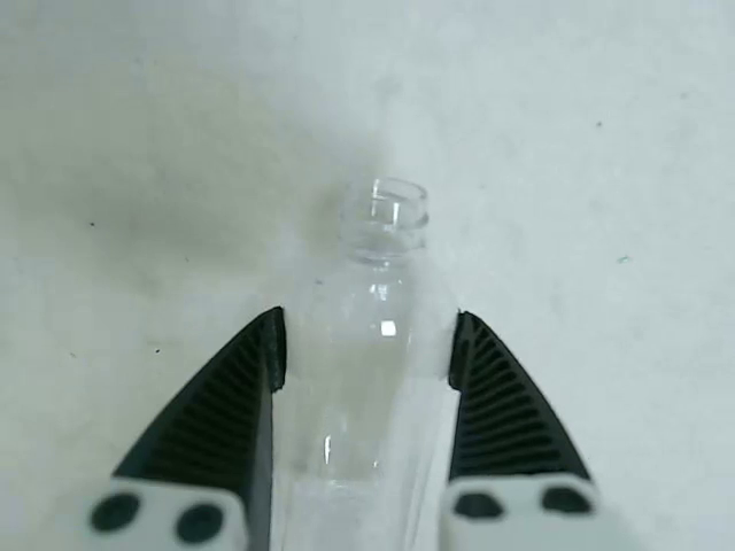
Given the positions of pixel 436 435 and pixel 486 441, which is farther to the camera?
pixel 436 435

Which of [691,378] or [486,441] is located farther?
[691,378]

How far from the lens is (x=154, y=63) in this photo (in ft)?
0.40

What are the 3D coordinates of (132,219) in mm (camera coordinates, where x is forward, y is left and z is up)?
(137, 64, 15)

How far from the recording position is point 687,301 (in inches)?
5.51

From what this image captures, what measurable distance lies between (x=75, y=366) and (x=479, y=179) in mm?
130

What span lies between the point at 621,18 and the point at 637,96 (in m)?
0.02

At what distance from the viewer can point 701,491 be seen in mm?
167

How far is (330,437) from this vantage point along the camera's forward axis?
0.16 m

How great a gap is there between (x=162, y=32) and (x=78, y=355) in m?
0.10

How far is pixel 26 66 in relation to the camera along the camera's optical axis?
0.12 metres

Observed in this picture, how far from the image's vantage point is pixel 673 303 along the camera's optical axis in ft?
0.46

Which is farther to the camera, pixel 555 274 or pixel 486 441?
pixel 555 274

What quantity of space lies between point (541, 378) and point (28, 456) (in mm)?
168

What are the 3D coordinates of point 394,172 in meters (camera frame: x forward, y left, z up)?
(0.129, -0.005, 0.026)

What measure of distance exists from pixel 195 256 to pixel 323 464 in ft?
0.24

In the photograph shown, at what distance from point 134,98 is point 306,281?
0.200ft

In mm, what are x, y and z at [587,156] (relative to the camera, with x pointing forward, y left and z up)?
(126, -51, 29)

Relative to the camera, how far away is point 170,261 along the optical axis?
14.1 centimetres

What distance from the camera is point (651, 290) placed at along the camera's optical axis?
13.9 cm

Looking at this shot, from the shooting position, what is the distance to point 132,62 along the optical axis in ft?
0.40
